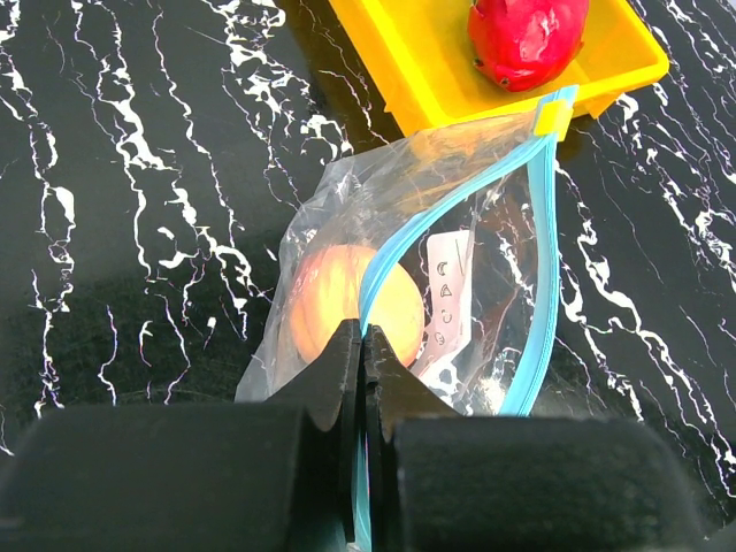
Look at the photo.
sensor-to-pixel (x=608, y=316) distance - 13.9 in
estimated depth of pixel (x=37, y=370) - 9.8 in
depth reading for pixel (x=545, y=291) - 6.6 in
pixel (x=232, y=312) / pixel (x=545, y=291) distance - 7.6 in
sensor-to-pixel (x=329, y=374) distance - 3.9 in
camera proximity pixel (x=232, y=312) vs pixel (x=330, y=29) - Pixel (x=232, y=312)
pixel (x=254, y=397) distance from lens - 10.5 in
